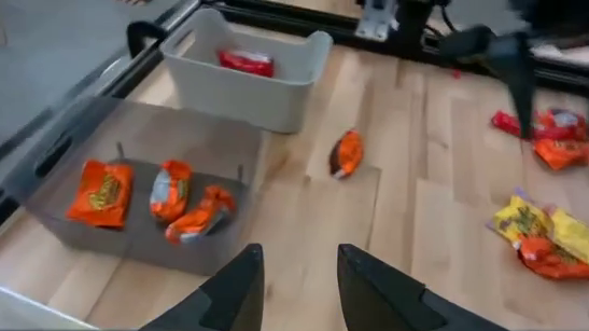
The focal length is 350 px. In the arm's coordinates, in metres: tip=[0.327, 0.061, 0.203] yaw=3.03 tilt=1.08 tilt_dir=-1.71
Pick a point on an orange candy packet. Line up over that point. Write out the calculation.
Orange candy packet: pixel (102, 197)
Spot straight below the gripper: below the image
Error right in the image ≈ -0.167 m
Error up in the image ≈ 0.170 m
Image right, in the arm's axes = (cos(yaw), sin(yaw)) = (cos(3.03), sin(3.03)) = (-0.994, 0.111)
Image up, in the arm's axes = (-sin(yaw), cos(yaw)) = (-0.111, -0.994)
Move = error right * image right + error up * image up = -0.167 * (-0.994, 0.111) + 0.170 * (-0.111, -0.994) = (0.147, -0.188) m
Goal = tip + move = (0.327, 0.061) + (0.147, -0.188) = (0.474, -0.127) m
Length of the move = sqrt(0.147^2 + (-0.188)^2) = 0.239 m
Already lined up (within 0.02 m)? 0.239 >= 0.02, so no
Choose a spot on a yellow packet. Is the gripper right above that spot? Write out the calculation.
Yellow packet: pixel (521, 219)
Spot straight below the gripper: below the image
Error right in the image ≈ 0.274 m
Error up in the image ≈ 0.174 m
Image right, in the arm's axes = (cos(yaw), sin(yaw)) = (cos(3.03), sin(3.03)) = (-0.994, 0.111)
Image up, in the arm's axes = (-sin(yaw), cos(yaw)) = (-0.111, -0.994)
Move = error right * image right + error up * image up = 0.274 * (-0.994, 0.111) + 0.174 * (-0.111, -0.994) = (-0.292, -0.143) m
Goal = tip + move = (0.327, 0.061) + (-0.292, -0.143) = (0.035, -0.082) m
Length of the move = sqrt((-0.292)^2 + (-0.143)^2) = 0.325 m
Lined up (within 0.02 m)? 0.325 >= 0.02, so no
